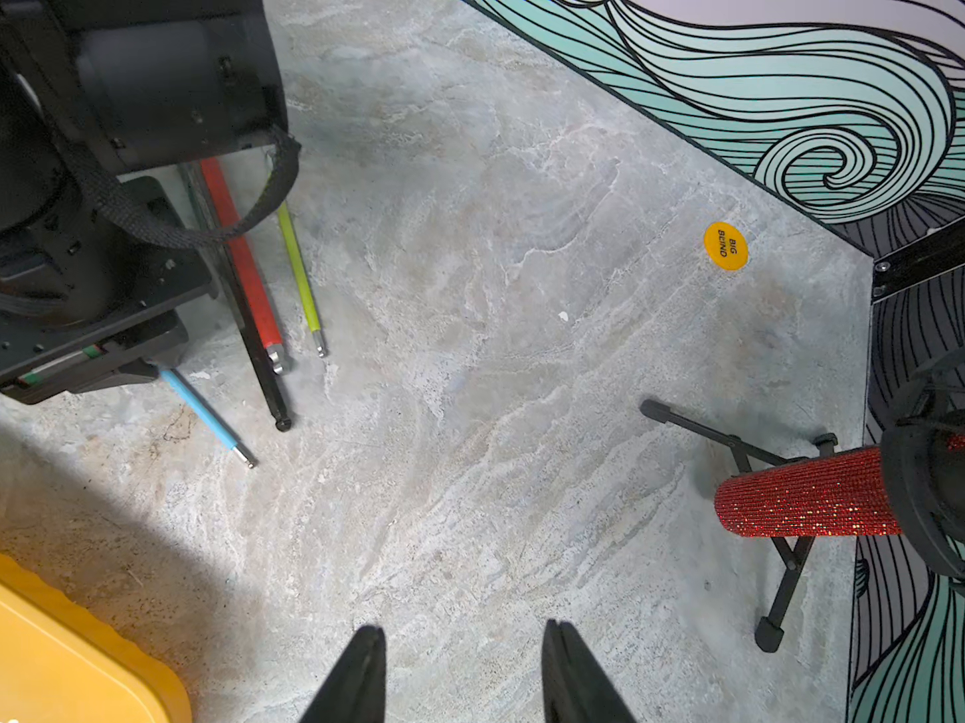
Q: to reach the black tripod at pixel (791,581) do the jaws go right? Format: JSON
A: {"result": true}
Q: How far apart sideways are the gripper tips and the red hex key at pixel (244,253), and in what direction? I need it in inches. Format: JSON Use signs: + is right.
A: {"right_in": -5.9}
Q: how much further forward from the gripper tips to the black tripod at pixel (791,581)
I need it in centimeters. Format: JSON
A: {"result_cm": 19.0}
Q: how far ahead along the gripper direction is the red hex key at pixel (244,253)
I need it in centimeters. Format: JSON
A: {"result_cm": 25.7}
